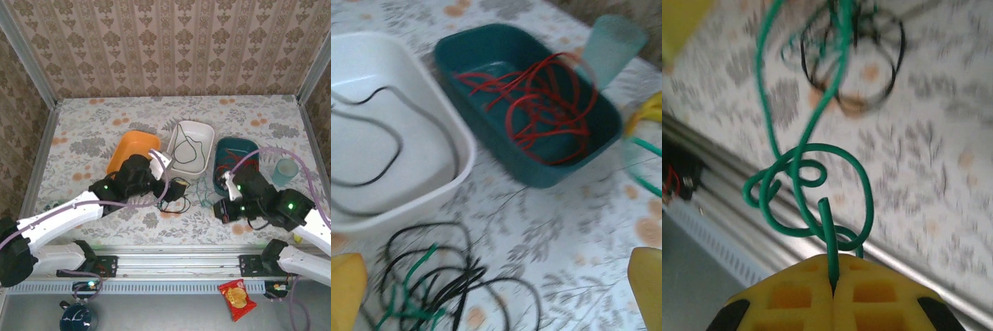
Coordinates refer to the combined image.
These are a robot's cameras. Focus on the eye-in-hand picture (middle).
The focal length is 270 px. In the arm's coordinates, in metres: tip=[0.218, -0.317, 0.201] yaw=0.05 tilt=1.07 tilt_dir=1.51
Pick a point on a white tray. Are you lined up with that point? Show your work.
White tray: at (464, 148)
Spot straight below the gripper: (458, 316)
Offset right in the picture ≈ -0.005 m, after correcting for the viewing angle (in raw pixels, the point is right of the landing spot)
Offset up in the picture ≈ 0.150 m
Picture right, in the arm's axes = (cos(yaw), sin(yaw)) = (cos(0.05), sin(0.05)) = (0.999, 0.050)
Picture up, in the arm's axes = (-sin(yaw), cos(yaw)) = (-0.050, 0.999)
Move = offset right * picture right + offset up * picture up = -0.005 * (0.999, 0.050) + 0.150 * (-0.050, 0.999) = (-0.012, 0.150) m
Target = tip + move = (0.218, -0.317) + (-0.012, 0.150) = (0.206, -0.167) m
Distance to move = sqrt((-0.012)^2 + 0.150^2) = 0.150 m
Lined up (within 0.02 m)? 0.150 >= 0.02, so no
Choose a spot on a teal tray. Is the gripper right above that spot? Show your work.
Teal tray: at (475, 82)
Spot straight below the gripper: (458, 316)
Offset right in the picture ≈ 0.007 m
Offset up in the picture ≈ 0.310 m
Picture right, in the arm's axes = (cos(yaw), sin(yaw)) = (cos(0.05), sin(0.05)) = (0.999, 0.050)
Picture up, in the arm's axes = (-sin(yaw), cos(yaw)) = (-0.050, 0.999)
Move = offset right * picture right + offset up * picture up = 0.007 * (0.999, 0.050) + 0.310 * (-0.050, 0.999) = (-0.009, 0.310) m
Target = tip + move = (0.218, -0.317) + (-0.009, 0.310) = (0.209, -0.007) m
Distance to move = sqrt((-0.009)^2 + 0.310^2) = 0.310 m
Lined up (within 0.02 m)? 0.310 >= 0.02, so no
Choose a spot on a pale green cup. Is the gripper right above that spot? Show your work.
Pale green cup: at (616, 45)
Spot straight below the gripper: (458, 316)
Offset right in the picture ≈ 0.191 m
Offset up in the picture ≈ 0.321 m
Picture right, in the arm's axes = (cos(yaw), sin(yaw)) = (cos(0.05), sin(0.05)) = (0.999, 0.050)
Picture up, in the arm's axes = (-sin(yaw), cos(yaw)) = (-0.050, 0.999)
Move = offset right * picture right + offset up * picture up = 0.191 * (0.999, 0.050) + 0.321 * (-0.050, 0.999) = (0.175, 0.330) m
Target = tip + move = (0.218, -0.317) + (0.175, 0.330) = (0.393, 0.013) m
Distance to move = sqrt(0.175^2 + 0.330^2) = 0.374 m
Lined up (within 0.02 m)? 0.374 >= 0.02, so no
